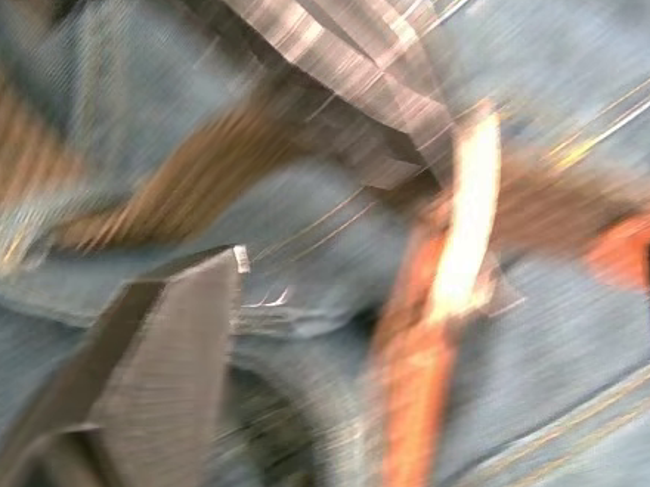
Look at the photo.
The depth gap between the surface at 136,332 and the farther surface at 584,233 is 5.1cm.
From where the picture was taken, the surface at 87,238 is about 16.7cm away.
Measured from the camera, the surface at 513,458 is 15.7cm away.
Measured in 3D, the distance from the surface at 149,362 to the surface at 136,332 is 0.4cm.
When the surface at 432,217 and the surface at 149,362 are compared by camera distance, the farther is the surface at 432,217.
